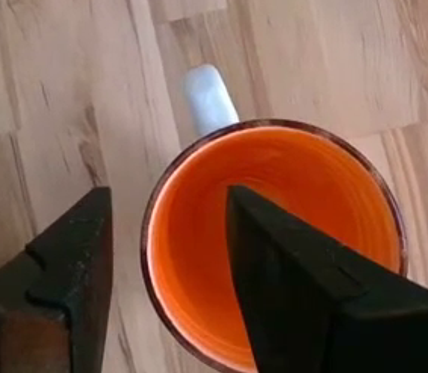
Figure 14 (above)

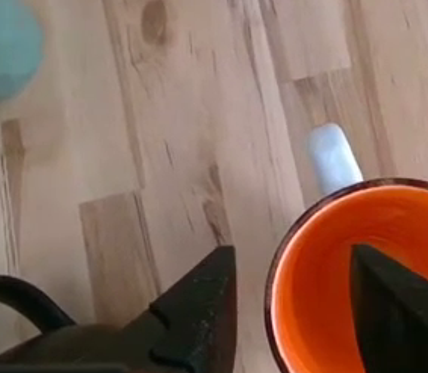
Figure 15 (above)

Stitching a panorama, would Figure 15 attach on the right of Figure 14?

no

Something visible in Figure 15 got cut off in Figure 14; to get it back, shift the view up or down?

up

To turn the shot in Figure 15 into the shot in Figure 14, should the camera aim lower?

yes

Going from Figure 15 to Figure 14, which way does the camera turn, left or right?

right

